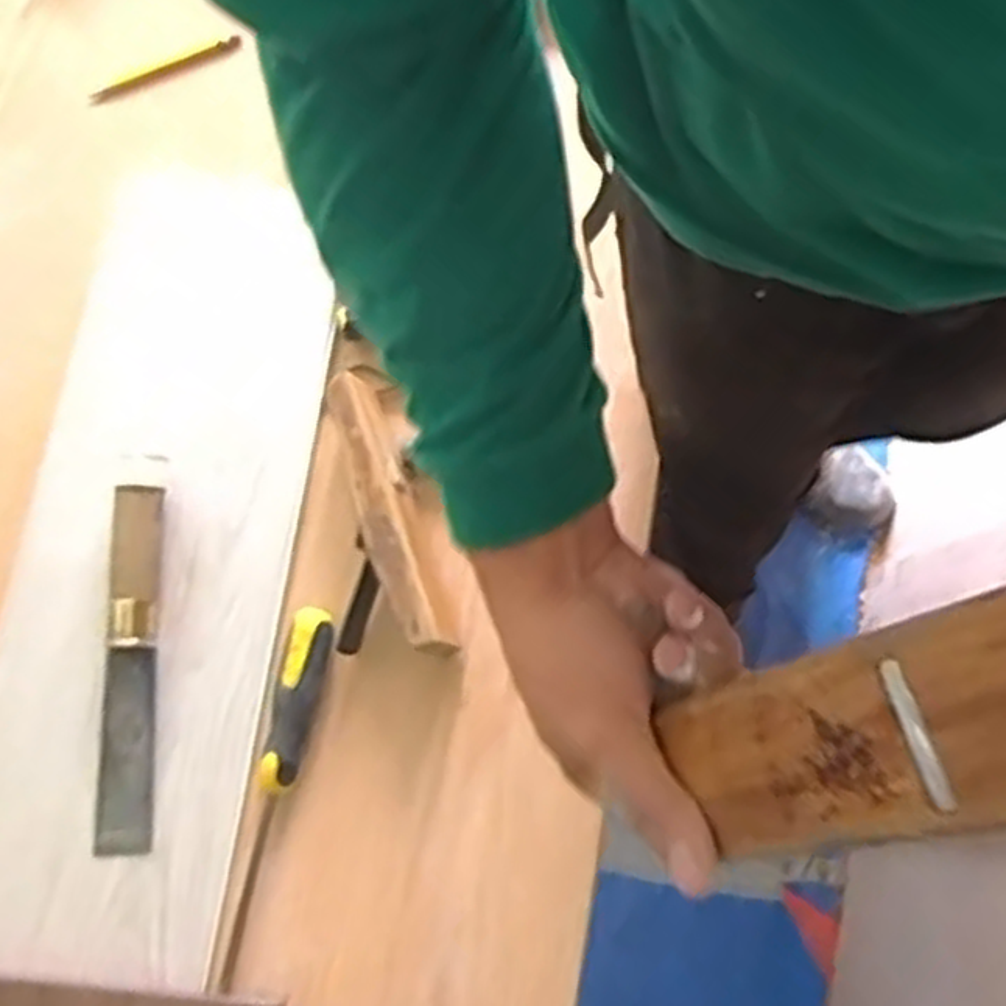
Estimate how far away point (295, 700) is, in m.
0.68
